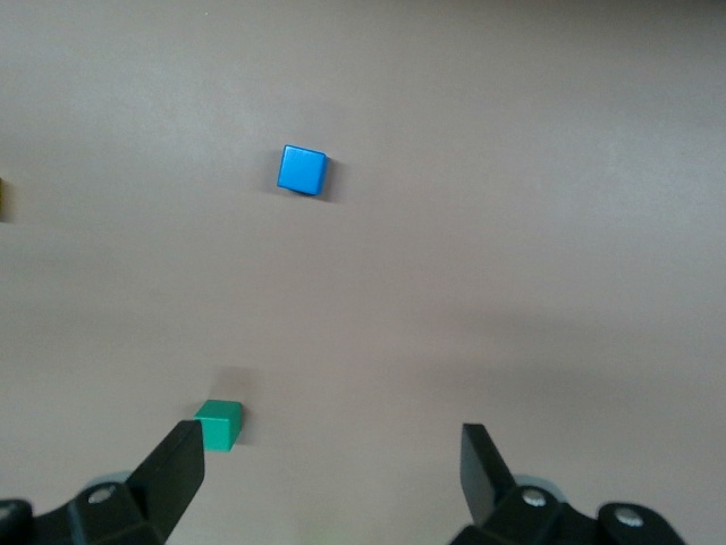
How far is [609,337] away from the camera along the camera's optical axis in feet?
1.982

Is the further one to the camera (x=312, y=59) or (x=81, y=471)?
(x=81, y=471)

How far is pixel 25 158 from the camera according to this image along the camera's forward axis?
56.6 centimetres

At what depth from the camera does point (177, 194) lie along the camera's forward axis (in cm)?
57.4

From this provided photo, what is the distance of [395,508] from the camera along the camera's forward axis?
65.6 centimetres

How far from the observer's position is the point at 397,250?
23.03 inches

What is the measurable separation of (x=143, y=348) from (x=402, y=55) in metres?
0.523

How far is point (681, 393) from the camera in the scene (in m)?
0.617

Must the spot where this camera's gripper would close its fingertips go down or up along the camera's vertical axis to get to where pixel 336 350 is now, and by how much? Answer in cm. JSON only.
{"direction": "down", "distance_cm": 4.6}

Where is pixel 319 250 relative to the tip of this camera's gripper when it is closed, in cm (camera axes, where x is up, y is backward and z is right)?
(9.2, -42.2, -5.1)

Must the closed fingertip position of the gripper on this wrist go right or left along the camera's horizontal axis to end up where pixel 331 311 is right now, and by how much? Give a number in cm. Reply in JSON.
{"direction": "left", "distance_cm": 3.6}

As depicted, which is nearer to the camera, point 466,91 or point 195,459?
point 195,459

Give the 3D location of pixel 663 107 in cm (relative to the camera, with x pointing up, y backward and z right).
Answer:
(21.1, -54.9, 37.5)

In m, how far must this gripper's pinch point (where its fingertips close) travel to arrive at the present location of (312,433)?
0.505

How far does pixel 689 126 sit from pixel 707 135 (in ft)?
0.088

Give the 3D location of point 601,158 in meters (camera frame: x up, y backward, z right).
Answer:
(0.149, -0.561, 0.304)

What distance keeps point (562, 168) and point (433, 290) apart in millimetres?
228

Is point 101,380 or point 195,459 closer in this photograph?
point 195,459

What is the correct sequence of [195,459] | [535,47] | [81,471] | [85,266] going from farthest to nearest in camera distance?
[81,471] → [85,266] → [535,47] → [195,459]

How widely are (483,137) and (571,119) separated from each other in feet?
0.368

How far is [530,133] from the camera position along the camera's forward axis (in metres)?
0.556

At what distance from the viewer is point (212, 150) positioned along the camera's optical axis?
0.563 metres

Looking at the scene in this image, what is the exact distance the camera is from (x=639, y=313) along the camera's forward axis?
0.597 meters

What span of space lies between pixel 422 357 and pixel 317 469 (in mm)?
232

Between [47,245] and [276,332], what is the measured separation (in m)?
0.330

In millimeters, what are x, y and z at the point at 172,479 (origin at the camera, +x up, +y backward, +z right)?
(-59, -126, -56)

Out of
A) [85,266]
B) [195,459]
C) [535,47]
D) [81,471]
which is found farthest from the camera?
[81,471]
